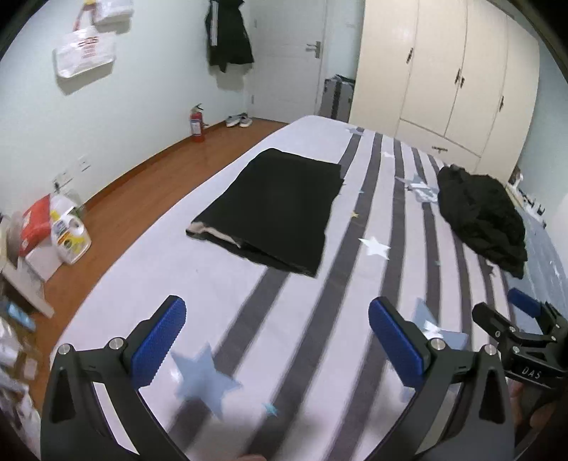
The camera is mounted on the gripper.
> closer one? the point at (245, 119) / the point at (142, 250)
The point at (142, 250)
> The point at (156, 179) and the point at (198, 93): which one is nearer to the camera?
The point at (156, 179)
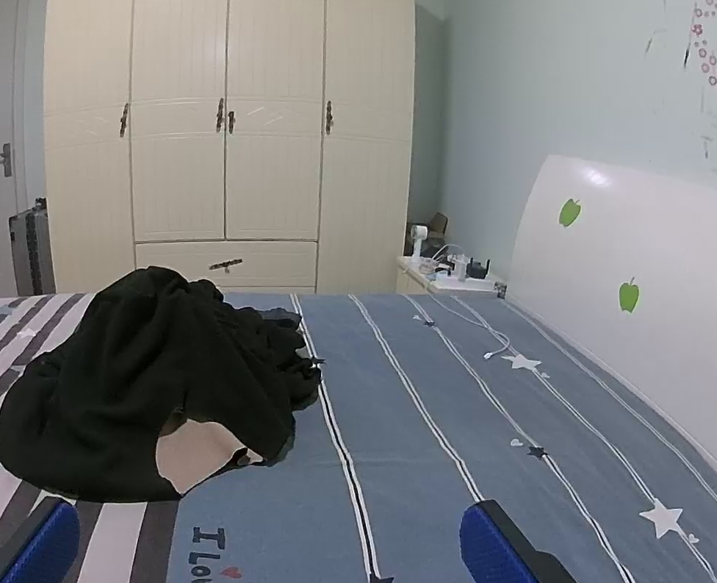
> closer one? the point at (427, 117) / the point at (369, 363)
The point at (369, 363)
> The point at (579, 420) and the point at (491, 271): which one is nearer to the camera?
The point at (579, 420)
